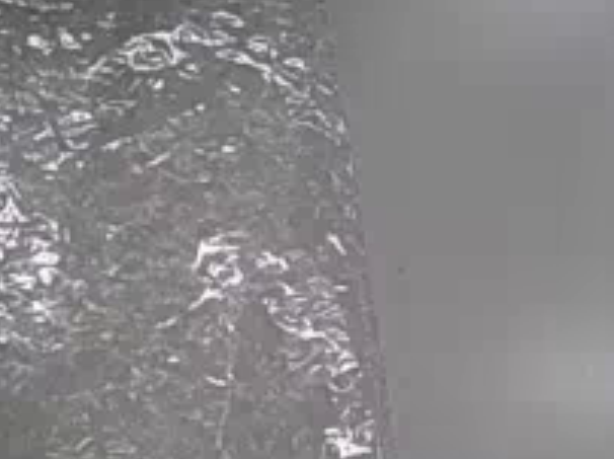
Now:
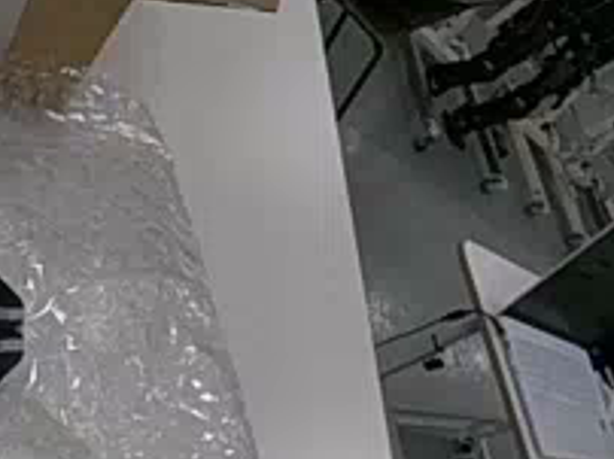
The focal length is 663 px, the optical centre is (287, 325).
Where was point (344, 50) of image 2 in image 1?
out of view
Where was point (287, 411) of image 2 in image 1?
[605, 347]
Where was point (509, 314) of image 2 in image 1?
out of view
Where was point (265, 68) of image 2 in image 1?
out of view
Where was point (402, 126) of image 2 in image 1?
out of view
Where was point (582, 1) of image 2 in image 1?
out of view
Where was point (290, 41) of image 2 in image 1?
out of view
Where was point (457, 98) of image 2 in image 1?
out of view
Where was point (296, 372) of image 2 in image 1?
out of view
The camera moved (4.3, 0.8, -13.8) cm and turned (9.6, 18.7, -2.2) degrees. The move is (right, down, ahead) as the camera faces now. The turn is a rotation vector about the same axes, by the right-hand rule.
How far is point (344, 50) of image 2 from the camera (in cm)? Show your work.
Match in image 1: out of view, so can't triangulate
Estimated depth ≈ 293.6 cm
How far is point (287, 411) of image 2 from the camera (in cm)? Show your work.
Match in image 1: (605, 347)
Lens distortion: small
With the camera's turn undone = (605, 347) rotated by (-9.6, -18.7, 2.2) degrees = (368, 461)
Parallax in x = 368 - 287 = 81 px
Pixels from centre = 368 - 287 = 81 px
Depth = (focal length · move right - pixels from centre · move ahead) / parallax = (663 · 4.3 - 81 · (-13.8)) / 81 = (2850.9 - (-1117.8)) / 81 = 3968.7 / 81 = 49.0 cm
